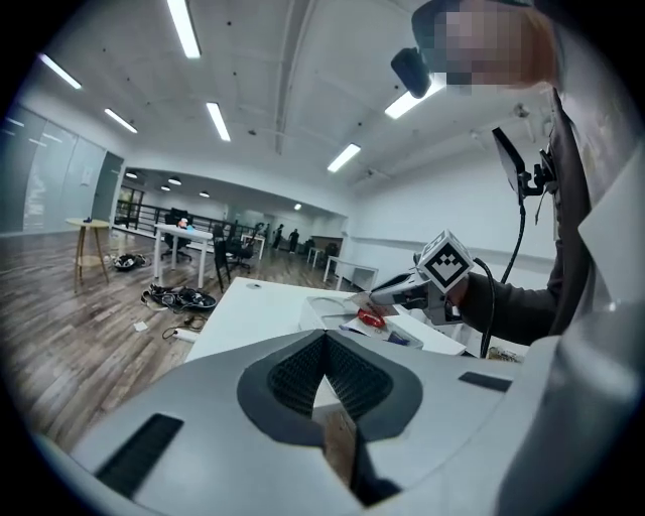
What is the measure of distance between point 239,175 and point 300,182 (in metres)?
1.772

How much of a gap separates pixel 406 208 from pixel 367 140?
1.586 meters

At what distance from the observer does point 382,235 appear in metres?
3.484

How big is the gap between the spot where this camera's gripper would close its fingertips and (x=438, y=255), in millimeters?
191

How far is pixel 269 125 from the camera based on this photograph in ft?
8.996

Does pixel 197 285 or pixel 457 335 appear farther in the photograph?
pixel 197 285

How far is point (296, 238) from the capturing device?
5348 millimetres

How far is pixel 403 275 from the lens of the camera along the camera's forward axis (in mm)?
294

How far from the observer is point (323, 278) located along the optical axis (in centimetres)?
429.2

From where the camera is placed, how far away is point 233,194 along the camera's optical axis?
4.473 meters

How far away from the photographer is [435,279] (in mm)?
202

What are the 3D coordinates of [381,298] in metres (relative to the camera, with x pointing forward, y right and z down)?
(0.280, 0.110, 0.081)

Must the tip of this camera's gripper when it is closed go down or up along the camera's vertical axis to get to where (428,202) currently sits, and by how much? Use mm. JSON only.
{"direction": "up", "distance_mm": 1058}

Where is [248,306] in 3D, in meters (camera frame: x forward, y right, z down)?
(0.429, -0.235, 0.153)

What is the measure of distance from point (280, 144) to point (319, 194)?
179.8cm

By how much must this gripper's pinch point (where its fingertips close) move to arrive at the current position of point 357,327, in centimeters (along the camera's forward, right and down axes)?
(16.7, 5.5, 8.2)

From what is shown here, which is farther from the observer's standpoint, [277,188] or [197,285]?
[277,188]

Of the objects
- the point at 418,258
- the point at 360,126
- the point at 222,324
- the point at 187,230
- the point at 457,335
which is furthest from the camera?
the point at 360,126

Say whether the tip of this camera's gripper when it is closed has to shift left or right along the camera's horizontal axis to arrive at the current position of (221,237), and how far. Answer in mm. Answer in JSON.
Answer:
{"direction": "left", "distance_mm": 1512}

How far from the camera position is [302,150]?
11.592 feet

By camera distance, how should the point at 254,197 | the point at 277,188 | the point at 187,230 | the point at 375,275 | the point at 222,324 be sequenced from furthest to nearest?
1. the point at 254,197
2. the point at 277,188
3. the point at 375,275
4. the point at 187,230
5. the point at 222,324

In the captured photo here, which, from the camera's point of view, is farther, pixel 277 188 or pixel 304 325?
pixel 277 188

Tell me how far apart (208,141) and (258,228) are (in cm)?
312.1

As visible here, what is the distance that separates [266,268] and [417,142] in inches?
168.50

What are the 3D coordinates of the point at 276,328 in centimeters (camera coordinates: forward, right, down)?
(37.0, -12.6, 18.7)

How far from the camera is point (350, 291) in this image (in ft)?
12.085

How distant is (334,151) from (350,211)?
78.01 inches
